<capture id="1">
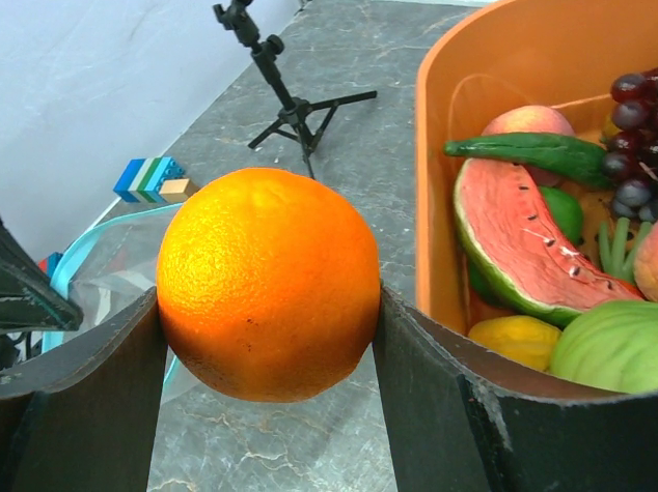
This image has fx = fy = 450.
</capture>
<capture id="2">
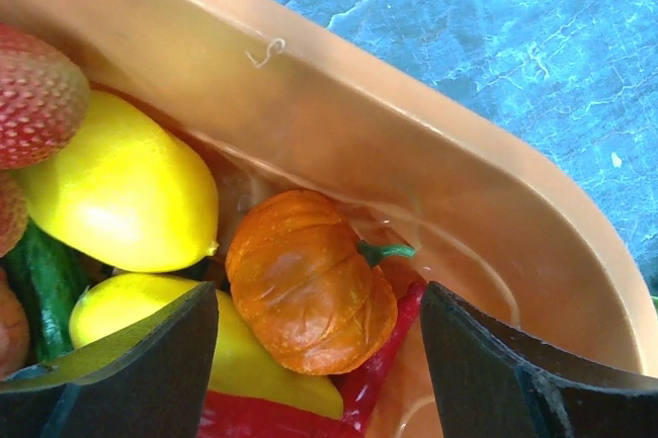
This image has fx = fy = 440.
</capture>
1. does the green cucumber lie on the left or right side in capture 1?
Right
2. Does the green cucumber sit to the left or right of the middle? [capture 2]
Left
